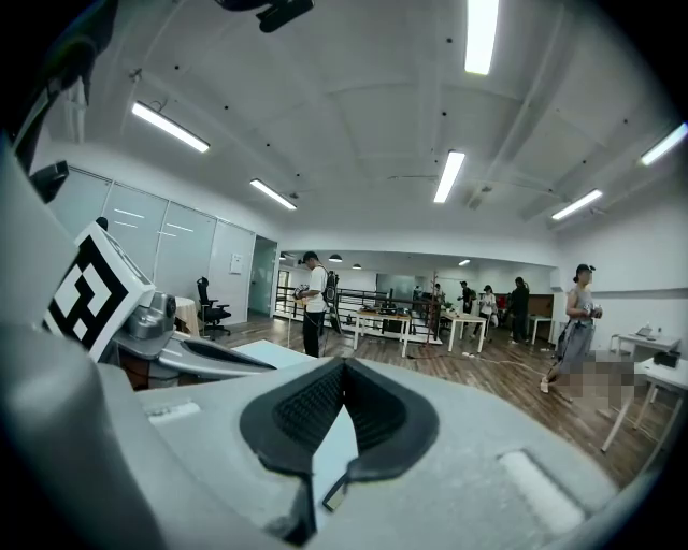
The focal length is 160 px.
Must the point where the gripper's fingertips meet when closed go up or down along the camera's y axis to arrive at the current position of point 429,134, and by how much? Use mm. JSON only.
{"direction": "up", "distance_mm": 2272}

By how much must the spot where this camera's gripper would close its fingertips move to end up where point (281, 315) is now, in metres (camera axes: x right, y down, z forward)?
(-2.050, 1.123, 4.682)

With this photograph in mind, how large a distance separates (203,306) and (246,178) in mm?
3071

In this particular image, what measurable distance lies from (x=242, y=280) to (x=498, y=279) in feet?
26.479

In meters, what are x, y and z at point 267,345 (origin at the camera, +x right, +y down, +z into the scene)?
(-0.551, 0.467, 1.005)

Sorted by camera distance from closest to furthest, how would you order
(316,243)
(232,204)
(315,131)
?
(315,131) < (232,204) < (316,243)

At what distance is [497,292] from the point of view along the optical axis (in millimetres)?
4523

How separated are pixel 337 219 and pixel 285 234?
5.704 ft

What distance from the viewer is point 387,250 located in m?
3.842

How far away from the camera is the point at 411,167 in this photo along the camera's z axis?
268.4 cm

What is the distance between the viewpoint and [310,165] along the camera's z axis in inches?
118.45

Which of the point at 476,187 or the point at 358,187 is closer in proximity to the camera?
the point at 476,187

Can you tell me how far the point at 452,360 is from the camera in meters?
2.419

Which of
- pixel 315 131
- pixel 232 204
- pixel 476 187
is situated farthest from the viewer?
pixel 232 204

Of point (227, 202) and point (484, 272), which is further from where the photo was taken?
point (484, 272)

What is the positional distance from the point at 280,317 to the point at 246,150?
433.1cm

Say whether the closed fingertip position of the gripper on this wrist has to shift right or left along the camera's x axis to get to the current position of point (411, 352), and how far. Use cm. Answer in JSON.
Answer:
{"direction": "right", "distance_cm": 123.1}

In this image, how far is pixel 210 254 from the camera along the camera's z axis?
2.734m

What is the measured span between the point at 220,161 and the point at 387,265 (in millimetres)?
6153

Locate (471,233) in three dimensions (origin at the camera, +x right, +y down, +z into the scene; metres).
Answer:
(2.971, -1.056, 3.257)

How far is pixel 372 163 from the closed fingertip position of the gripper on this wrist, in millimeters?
3594

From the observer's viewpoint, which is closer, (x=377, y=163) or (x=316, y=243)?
(x=377, y=163)

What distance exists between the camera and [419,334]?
12.327 feet

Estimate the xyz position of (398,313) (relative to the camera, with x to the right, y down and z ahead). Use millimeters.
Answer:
(917, 637, 2800)

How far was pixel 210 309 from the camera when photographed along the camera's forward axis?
2.378m

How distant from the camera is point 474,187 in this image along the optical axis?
8.671ft

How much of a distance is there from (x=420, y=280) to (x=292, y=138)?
6056mm
